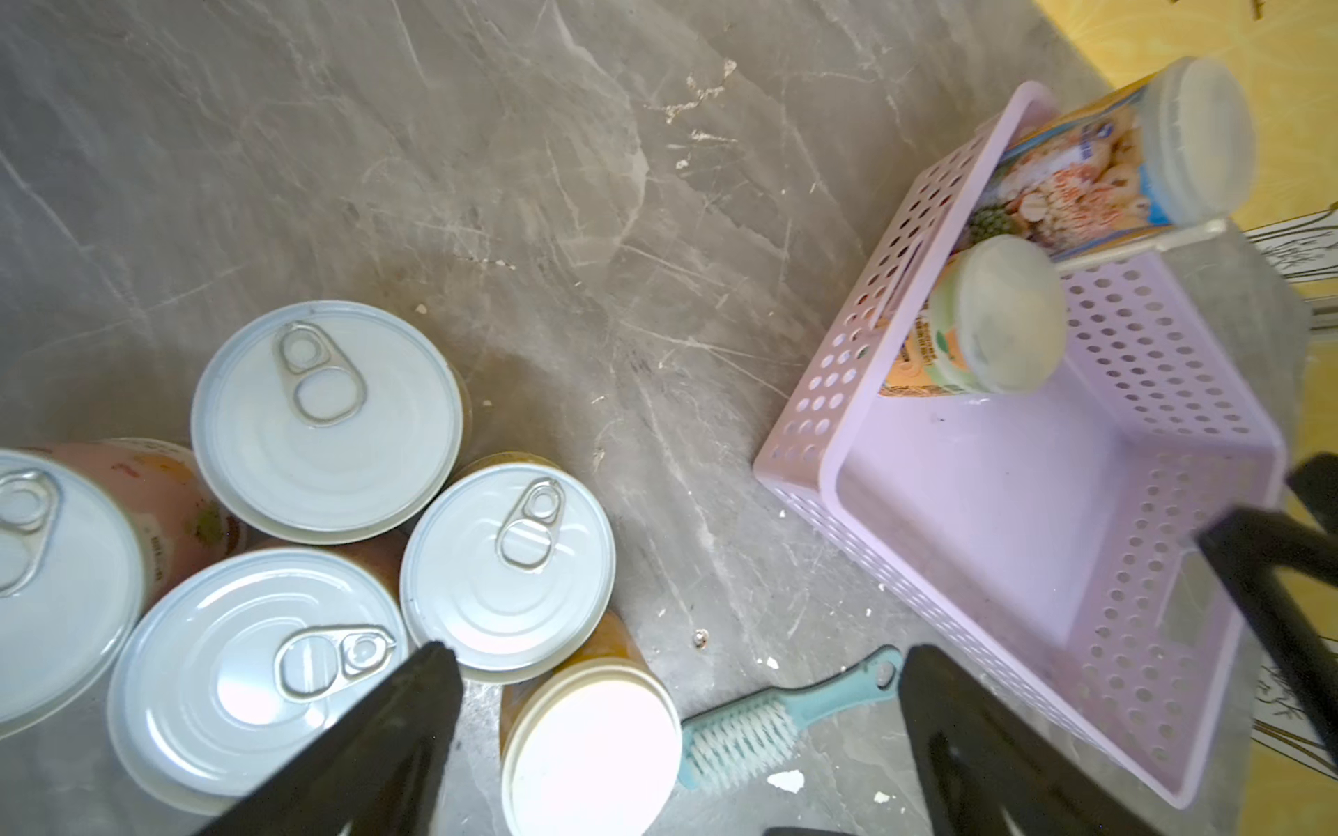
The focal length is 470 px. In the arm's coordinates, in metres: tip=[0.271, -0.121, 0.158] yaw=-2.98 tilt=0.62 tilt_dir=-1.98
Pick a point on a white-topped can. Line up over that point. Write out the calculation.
White-topped can: at (589, 753)
Spot straight below the gripper: (587, 553)
Error right in the image ≈ -0.002 m
Error up in the image ≈ -0.061 m
Image right, in the arm's axes = (cos(yaw), sin(yaw)) = (cos(-2.98), sin(-2.98)) = (-0.987, -0.161)
Image up, in the arm's axes = (-sin(yaw), cos(yaw)) = (0.161, -0.987)
Move = error right × image right + error up × image up = -0.002 × (-0.987, -0.161) + (-0.061) × (0.161, -0.987) = (-0.008, 0.061) m
Goal = tip + move = (0.271, -0.121) + (-0.008, 0.061) = (0.263, -0.060) m
Length of the move = √((-0.008)² + 0.061²) = 0.062 m
Lined up to begin with (within 0.02 m)? 0.062 ≥ 0.02, so no
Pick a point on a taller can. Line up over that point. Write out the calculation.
Taller can: at (1129, 159)
Spot straight below the gripper: (587, 553)
Error right in the image ≈ 0.219 m
Error up in the image ≈ 0.152 m
Image right, in the arm's axes = (cos(yaw), sin(yaw)) = (cos(-2.98), sin(-2.98)) = (-0.987, -0.161)
Image up, in the arm's axes = (-sin(yaw), cos(yaw)) = (0.161, -0.987)
Move = error right × image right + error up × image up = 0.219 × (-0.987, -0.161) + 0.152 × (0.161, -0.987) = (-0.192, -0.185) m
Goal = tip + move = (0.271, -0.121) + (-0.192, -0.185) = (0.079, -0.306) m
Length of the move = √((-0.192)² + (-0.185)²) = 0.267 m
Lined up to begin with (within 0.02 m)? 0.267 ≥ 0.02, so no
